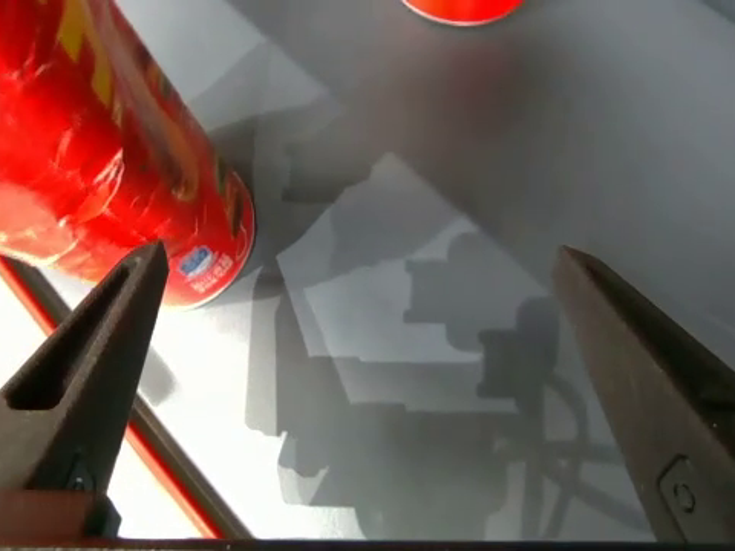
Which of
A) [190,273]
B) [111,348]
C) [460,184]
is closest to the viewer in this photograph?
[111,348]

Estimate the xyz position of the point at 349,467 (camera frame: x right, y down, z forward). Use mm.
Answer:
(-7, 73, 193)

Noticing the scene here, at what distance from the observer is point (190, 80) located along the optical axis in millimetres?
236

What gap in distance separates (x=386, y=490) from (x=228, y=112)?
7.04 inches

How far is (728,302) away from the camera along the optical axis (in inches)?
8.89

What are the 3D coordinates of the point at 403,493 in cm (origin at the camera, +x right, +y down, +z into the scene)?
(1.3, 8.2, 19.2)

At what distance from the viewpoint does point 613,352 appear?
10.2 centimetres

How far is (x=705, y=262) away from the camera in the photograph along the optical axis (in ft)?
0.758

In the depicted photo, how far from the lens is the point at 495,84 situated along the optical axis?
0.823 ft

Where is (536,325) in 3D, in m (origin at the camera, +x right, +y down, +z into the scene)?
(0.069, 0.020, 0.216)

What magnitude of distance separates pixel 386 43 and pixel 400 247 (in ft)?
0.354

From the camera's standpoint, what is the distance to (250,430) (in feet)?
0.639

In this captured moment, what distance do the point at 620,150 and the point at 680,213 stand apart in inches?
1.50

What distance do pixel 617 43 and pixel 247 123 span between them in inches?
7.32

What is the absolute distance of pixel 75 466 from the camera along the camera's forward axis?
2.93 inches

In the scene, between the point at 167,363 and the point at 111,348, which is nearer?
the point at 111,348

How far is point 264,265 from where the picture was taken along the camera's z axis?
216mm

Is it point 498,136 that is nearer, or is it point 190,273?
point 190,273

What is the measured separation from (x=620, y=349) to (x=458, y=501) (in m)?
0.118

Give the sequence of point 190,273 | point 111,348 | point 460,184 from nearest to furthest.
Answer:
1. point 111,348
2. point 190,273
3. point 460,184

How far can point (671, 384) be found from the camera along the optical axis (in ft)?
0.283

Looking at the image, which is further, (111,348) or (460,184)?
(460,184)

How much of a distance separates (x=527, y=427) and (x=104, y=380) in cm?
16.5
